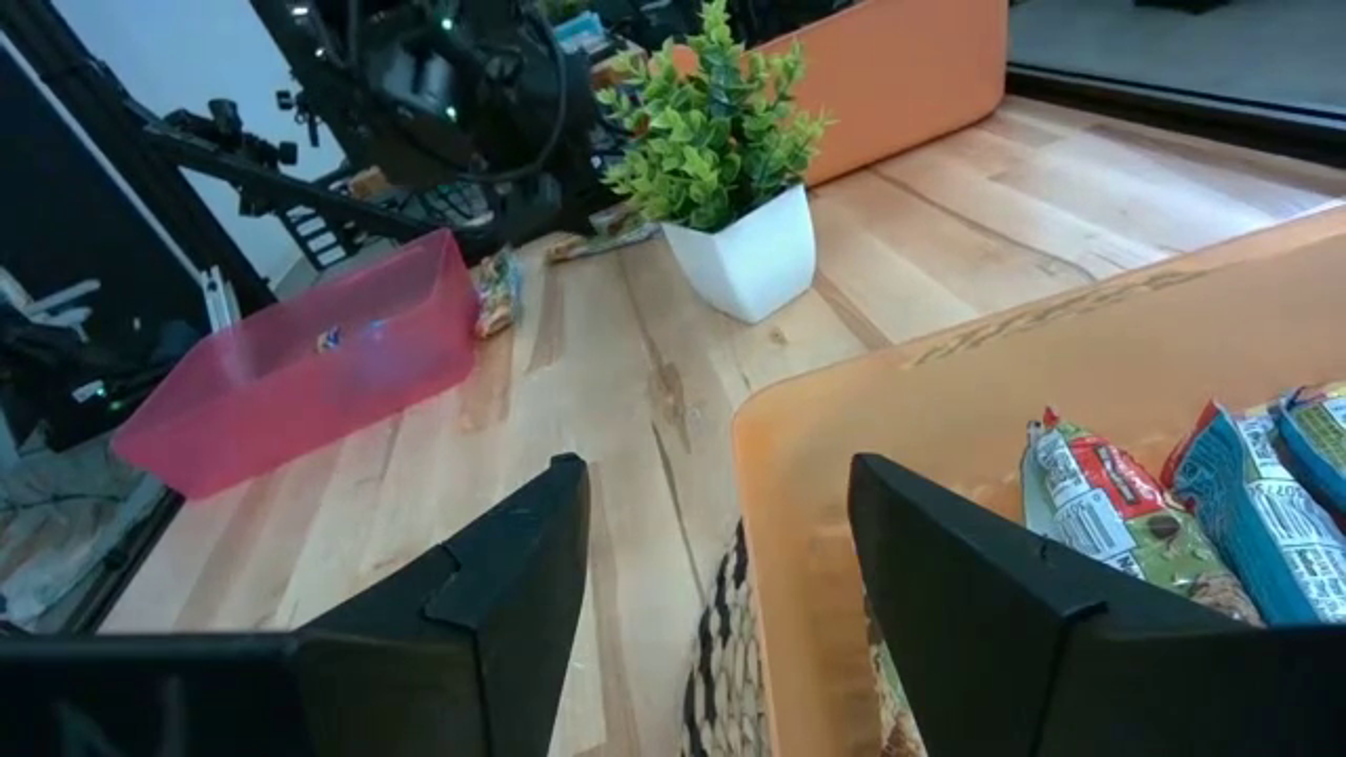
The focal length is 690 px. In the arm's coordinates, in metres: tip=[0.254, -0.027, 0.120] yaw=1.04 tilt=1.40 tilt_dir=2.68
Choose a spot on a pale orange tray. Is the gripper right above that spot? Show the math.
Pale orange tray: at (1199, 329)
Going straight down, the gripper lands: below the image
Offset right in the image ≈ 0.134 m
Offset up in the image ≈ 0.107 m
Image right, in the arm's axes = (cos(yaw), sin(yaw)) = (cos(1.04), sin(1.04)) = (0.506, 0.862)
Image up, in the arm's axes = (-sin(yaw), cos(yaw)) = (-0.862, 0.506)
Move = offset right × image right + offset up × image up = 0.134 × (0.506, 0.862) + 0.107 × (-0.862, 0.506) = (-0.024, 0.170) m
New position = tip + move = (0.254, -0.027) + (-0.024, 0.170) = (0.230, 0.143) m
Distance to move = √((-0.024)² + 0.170²) = 0.172 m
Lined up (within 0.02 m)? 0.172 ≥ 0.02, so no
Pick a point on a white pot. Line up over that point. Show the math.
White pot: at (749, 263)
Going straight down, the gripper lands: below the image
Offset right in the image ≈ 0.002 m
Offset up in the image ≈ 0.277 m
Image right, in the arm's axes = (cos(yaw), sin(yaw)) = (cos(1.04), sin(1.04)) = (0.506, 0.862)
Image up, in the arm's axes = (-sin(yaw), cos(yaw)) = (-0.862, 0.506)
Move = offset right × image right + offset up × image up = 0.002 × (0.506, 0.862) + 0.277 × (-0.862, 0.506) = (-0.238, 0.142) m
New position = tip + move = (0.254, -0.027) + (-0.238, 0.142) = (0.016, 0.115) m
Distance to move = √((-0.238)² + 0.142²) = 0.277 m
Lined up to begin with (within 0.02 m)? 0.277 ≥ 0.02, so no
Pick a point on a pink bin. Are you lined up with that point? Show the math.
Pink bin: at (358, 348)
Going straight down, the gripper lands: below the image
Offset right in the image ≈ -0.269 m
Offset up in the image ≈ 0.327 m
Image right, in the arm's axes = (cos(yaw), sin(yaw)) = (cos(1.04), sin(1.04)) = (0.506, 0.862)
Image up, in the arm's axes = (-sin(yaw), cos(yaw)) = (-0.862, 0.506)
Move = offset right × image right + offset up × image up = -0.269 × (0.506, 0.862) + 0.327 × (-0.862, 0.506) = (-0.418, -0.066) m
New position = tip + move = (0.254, -0.027) + (-0.418, -0.066) = (-0.164, -0.093) m
Distance to move = √((-0.418)² + (-0.066)²) = 0.423 m
Lined up (within 0.02 m)? 0.423 ≥ 0.02, so no
